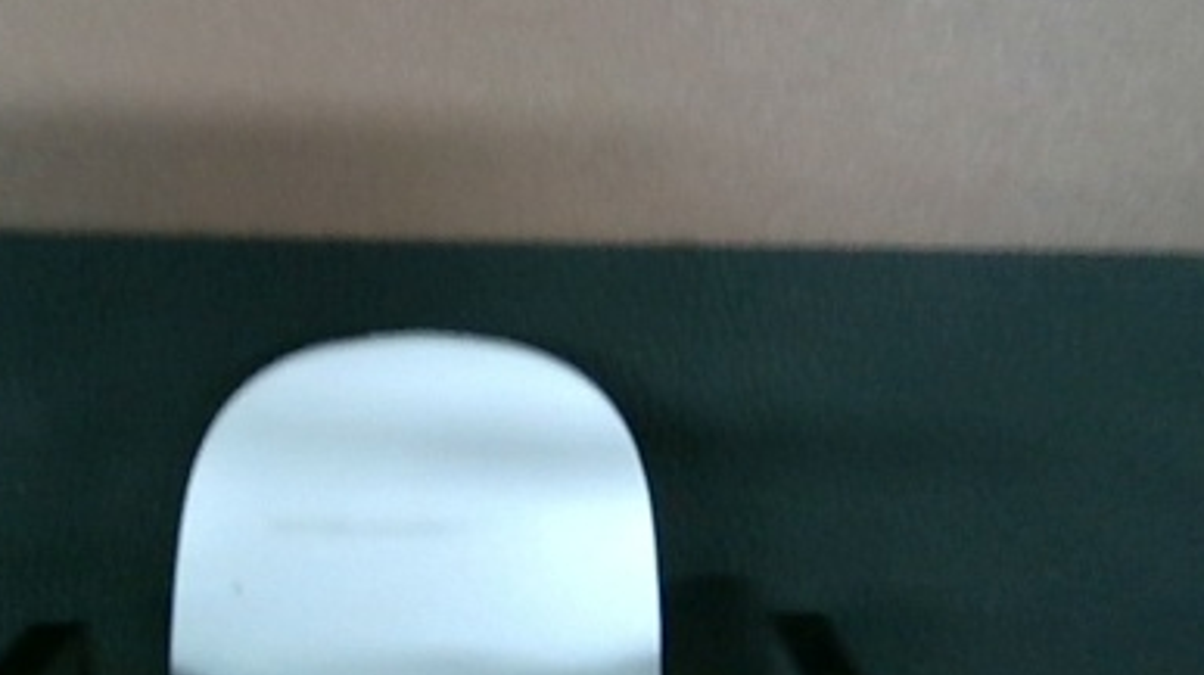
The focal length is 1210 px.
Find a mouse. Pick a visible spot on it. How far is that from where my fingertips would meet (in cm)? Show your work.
Where the fingertips would meet: at (435, 646), depth ≈ 16.4 cm
Mouse: at (415, 626), depth ≈ 14.5 cm
Forward = object depth − fingertip depth = 14.5 − 16.4 = -1.9 cm
Right of the fingertips ≈ -0.1 cm
Down from the fingertips ≈ -1.0 cm
Total distance = √(forward² + right² + down²) = √((-1.9)² + (-0.1)² + (-1.0)²) = 2.1 cm
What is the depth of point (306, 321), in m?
0.156
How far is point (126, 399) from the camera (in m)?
0.157
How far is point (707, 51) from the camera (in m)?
0.152
